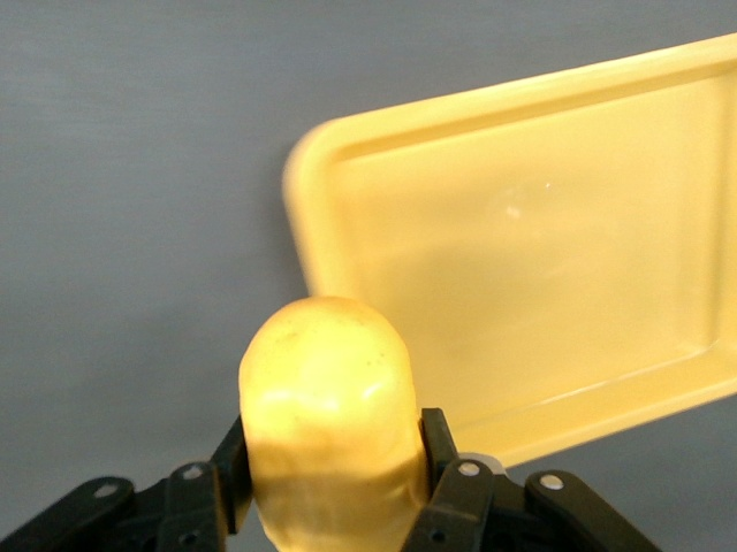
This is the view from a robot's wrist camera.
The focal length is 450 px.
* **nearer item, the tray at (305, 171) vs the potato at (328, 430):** potato
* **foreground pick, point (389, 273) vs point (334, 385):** point (334, 385)
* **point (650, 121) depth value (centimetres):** 30.4
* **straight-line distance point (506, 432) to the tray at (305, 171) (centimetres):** 24.2
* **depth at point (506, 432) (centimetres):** 33.8
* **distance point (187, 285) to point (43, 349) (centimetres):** 9.5
